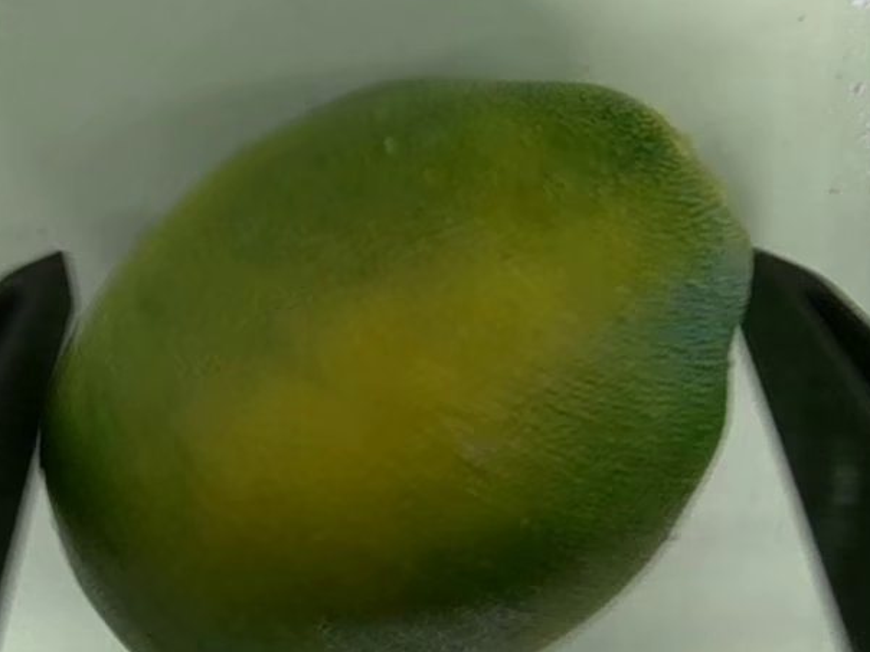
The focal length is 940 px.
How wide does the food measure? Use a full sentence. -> Width-wise, the food comes in at 69 mm.
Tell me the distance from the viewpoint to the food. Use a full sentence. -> In camera coordinates, the food has a depth of 73 mm.
